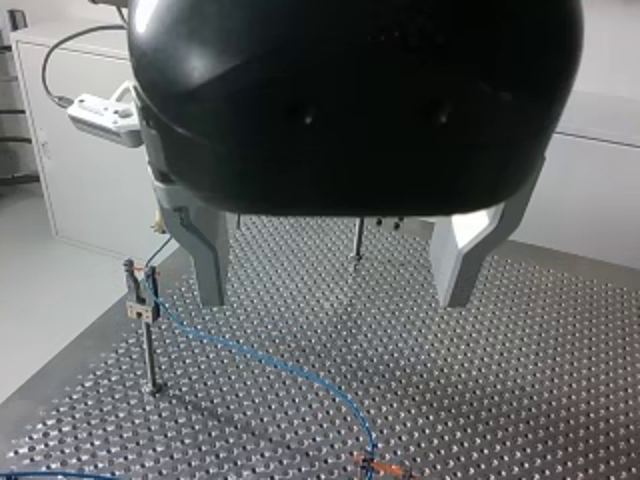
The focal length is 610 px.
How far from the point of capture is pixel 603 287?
2.940 feet

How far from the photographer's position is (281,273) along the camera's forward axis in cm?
87.1

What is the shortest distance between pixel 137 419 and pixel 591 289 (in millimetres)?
643

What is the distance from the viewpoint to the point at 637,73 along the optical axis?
1.434 meters

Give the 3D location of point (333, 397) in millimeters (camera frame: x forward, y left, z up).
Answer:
(673, -14, -174)

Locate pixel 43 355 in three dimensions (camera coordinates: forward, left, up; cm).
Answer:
(165.2, 77.1, -32.0)

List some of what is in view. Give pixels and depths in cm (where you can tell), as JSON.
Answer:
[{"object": "clipped post", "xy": [151, 347], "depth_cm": 63.1}, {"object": "blue cable", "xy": [277, 363]}]

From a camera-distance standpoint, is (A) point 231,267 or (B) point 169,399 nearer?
(B) point 169,399

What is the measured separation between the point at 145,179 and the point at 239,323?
3.910ft

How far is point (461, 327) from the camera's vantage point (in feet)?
2.606

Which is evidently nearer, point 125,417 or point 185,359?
point 125,417

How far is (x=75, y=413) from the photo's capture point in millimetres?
624

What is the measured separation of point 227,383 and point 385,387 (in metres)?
0.179

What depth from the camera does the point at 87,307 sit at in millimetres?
1834

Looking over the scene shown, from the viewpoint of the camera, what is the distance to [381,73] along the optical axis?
0.077 m

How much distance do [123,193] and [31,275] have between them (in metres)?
0.420

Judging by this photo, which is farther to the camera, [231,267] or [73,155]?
[73,155]

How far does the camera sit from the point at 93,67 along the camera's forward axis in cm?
169.8
